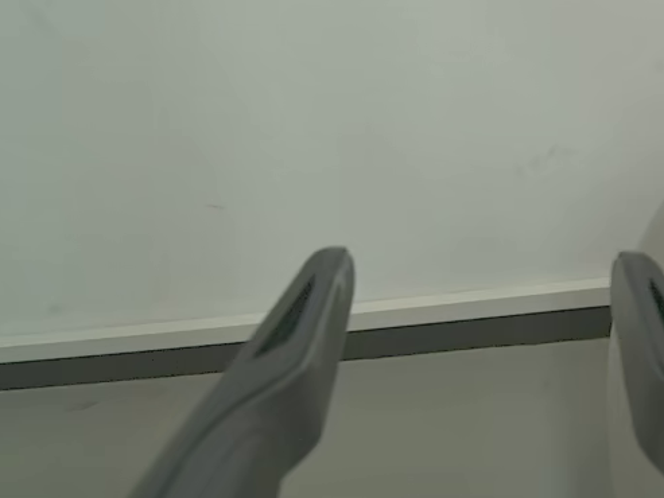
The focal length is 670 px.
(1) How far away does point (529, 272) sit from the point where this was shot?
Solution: 598 millimeters.
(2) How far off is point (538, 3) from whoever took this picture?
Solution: 460 millimeters.
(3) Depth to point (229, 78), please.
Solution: 551 millimeters.
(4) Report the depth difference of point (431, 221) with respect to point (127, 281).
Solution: -110 millimeters.
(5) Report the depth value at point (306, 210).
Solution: 608 millimeters.
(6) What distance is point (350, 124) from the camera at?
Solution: 550 millimeters.
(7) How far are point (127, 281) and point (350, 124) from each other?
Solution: 287 millimeters.
